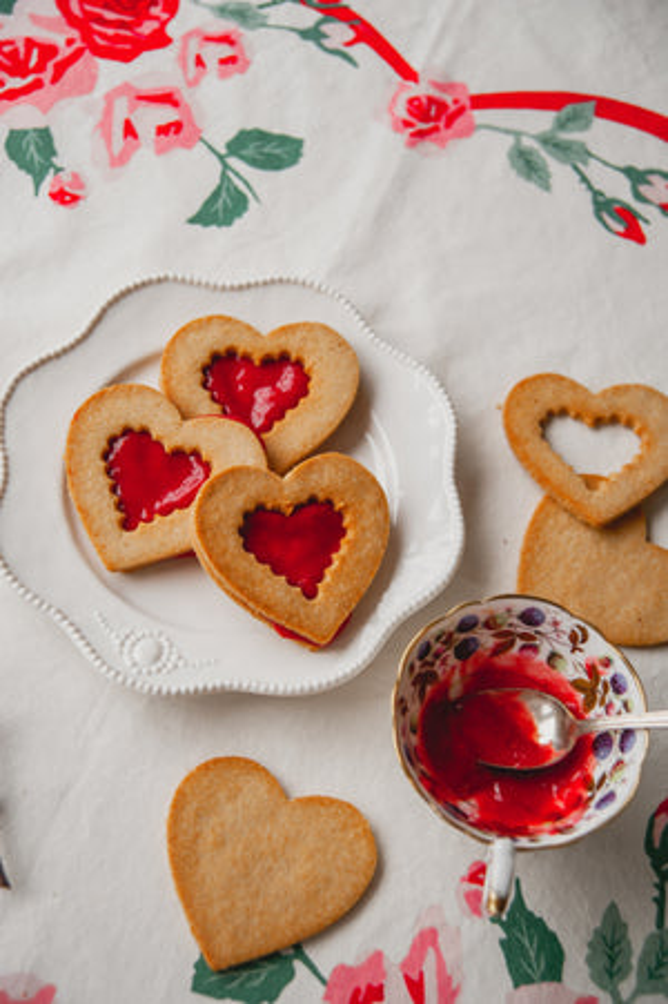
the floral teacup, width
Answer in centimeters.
9.5
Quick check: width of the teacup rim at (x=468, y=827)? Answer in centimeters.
9.2
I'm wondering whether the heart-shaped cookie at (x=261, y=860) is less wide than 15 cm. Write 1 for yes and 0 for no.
1
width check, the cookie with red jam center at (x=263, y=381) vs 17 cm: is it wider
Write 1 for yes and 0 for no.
0
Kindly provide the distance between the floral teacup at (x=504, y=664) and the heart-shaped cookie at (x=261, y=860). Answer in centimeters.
11.7
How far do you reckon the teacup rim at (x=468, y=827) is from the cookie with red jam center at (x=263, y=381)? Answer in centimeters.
20.8
